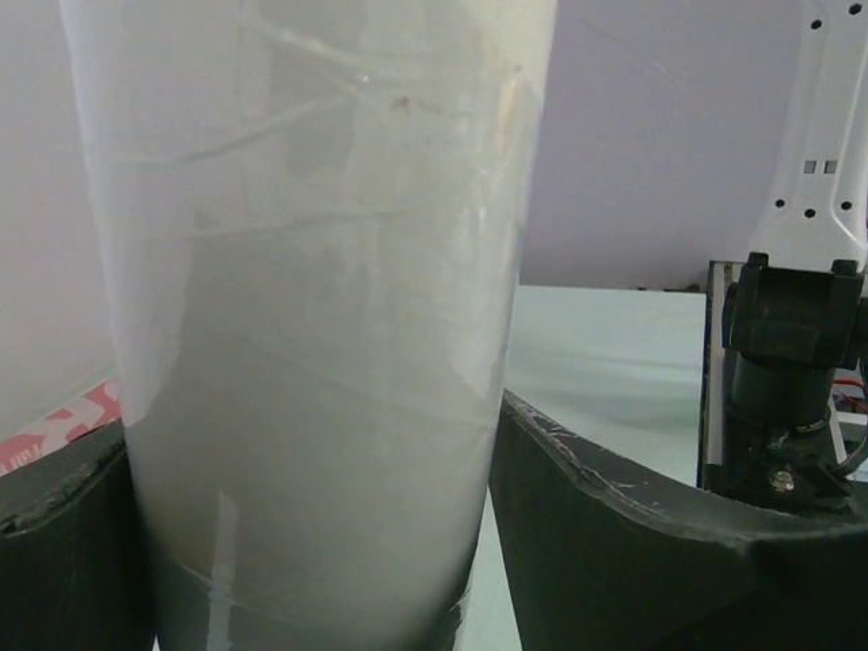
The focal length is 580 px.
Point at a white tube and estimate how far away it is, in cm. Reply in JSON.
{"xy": [311, 128], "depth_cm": 6.7}
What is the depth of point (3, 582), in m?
0.07
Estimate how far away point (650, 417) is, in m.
0.52
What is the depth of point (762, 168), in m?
0.66
